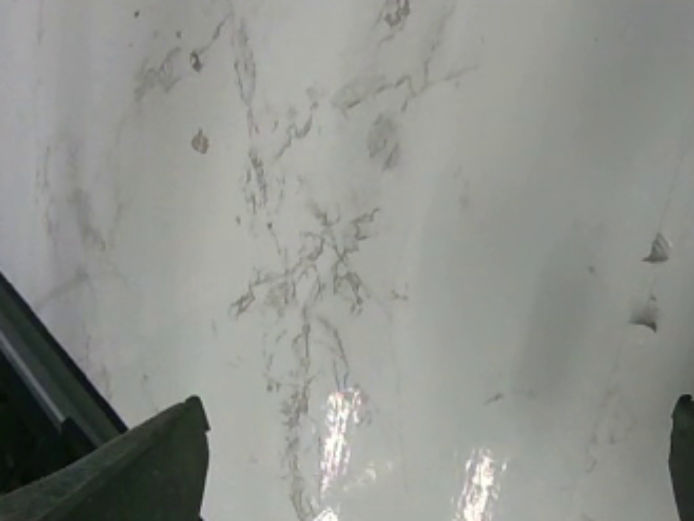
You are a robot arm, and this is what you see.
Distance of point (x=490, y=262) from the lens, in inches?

approx. 7.1 inches

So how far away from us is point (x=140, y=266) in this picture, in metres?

approx. 0.329 metres

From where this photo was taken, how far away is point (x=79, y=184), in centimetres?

approx. 36.9 centimetres

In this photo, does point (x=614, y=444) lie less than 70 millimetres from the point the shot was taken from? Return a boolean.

false

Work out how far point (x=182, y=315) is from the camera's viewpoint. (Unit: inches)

approx. 12.1 inches

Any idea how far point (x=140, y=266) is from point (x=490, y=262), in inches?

approx. 7.3 inches

